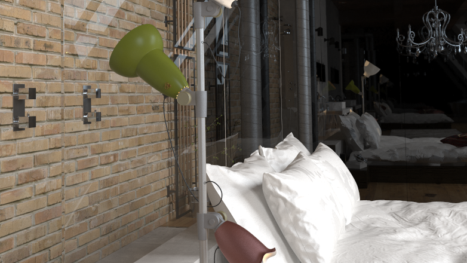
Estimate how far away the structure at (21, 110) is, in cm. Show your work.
Endpoints: (23, 83), (23, 130)
Physical size ≈ 24.6 cm
Size in pixels = 130 - 83 = 47 px
Focal length ≈ 530 px
Depth = focal length * physical size / size in pixels = 530 * 24.6 / 47 = 277.4 cm
